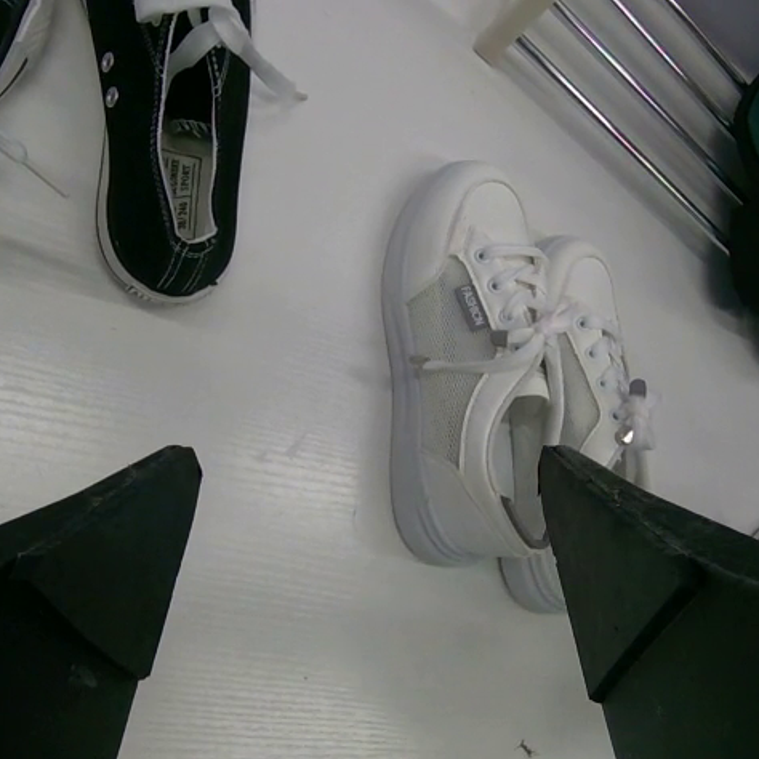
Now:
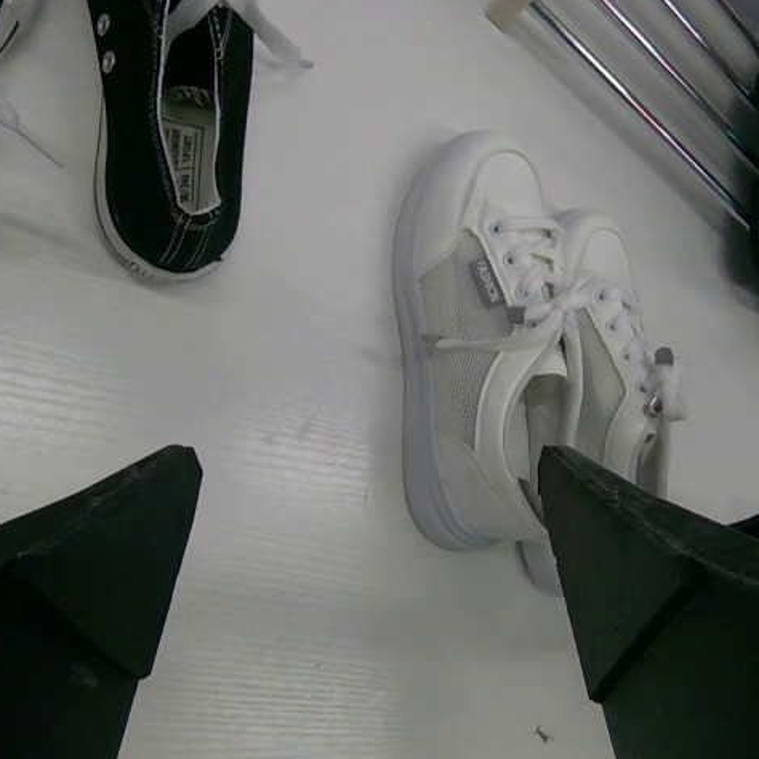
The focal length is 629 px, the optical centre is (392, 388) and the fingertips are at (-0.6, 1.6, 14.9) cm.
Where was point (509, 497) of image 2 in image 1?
[492, 514]
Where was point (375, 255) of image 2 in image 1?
[365, 279]
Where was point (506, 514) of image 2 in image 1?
[489, 531]
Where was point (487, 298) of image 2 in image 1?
[472, 322]
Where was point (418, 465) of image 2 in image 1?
[405, 482]
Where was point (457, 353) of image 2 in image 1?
[443, 374]
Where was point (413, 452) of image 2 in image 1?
[401, 470]
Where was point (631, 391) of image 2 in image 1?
[605, 418]
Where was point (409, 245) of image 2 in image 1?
[397, 270]
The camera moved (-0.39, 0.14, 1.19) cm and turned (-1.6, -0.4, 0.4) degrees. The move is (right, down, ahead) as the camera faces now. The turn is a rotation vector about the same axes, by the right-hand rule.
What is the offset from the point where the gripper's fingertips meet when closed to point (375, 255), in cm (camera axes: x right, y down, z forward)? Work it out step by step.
Match in image 1: (365, 279)
Lens distortion: small
Corrected for the turn = (365, 279) rotated by (1.6, 0.4, -0.4) degrees = (368, 261)
Shift in x = 368 - 375 = -7 px, too small to triangulate
Depth ≈ 36.0 cm
Right of the camera = (x - centre x) × depth / focal length = (375 - 392) × 36.0 / 629 = -1.0 cm
Down from the camera = (y - centre y) × depth / focal length = (255 - 388) × 36.0 / 629 = -7.6 cm
Offset = (right, down, depth) - fingertips = (-1.0, -7.6, 36.0) - (-0.6, 1.6, 14.9) = (-0.4, -9.2, 21.1) cm
Between the fingers? no
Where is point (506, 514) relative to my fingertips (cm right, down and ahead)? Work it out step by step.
Match in image 1: (489, 531)
Lens distortion: small
Corrected for the turn = (489, 531) rotated by (1.6, 0.4, -0.4) degrees = (494, 512)
Shift in x = 494 - 506 = -12 px
Pixels from centre = 494 - 392 = 102 px
Depth = (focal length × move right - pixels from centre × move ahead) / shift = (629 × (-0.39) - 102 × 1.19) / (-12) = (-245.31 - 121.38) / (-12) = -366.69 / (-12) = 30.6 cm
Right of the camera = (x - centre x) × depth / focal length = (506 - 392) × 30.6 / 629 = 5.5 cm
Down from the camera = (y - centre y) × depth / focal length = (514 - 388) × 30.6 / 629 = 6.1 cm
Offset = (right, down, depth) - fingertips = (5.5, 6.1, 30.6) - (-0.6, 1.6, 14.9) = (6.1, 4.5, 15.7) cm
Between the fingers? no
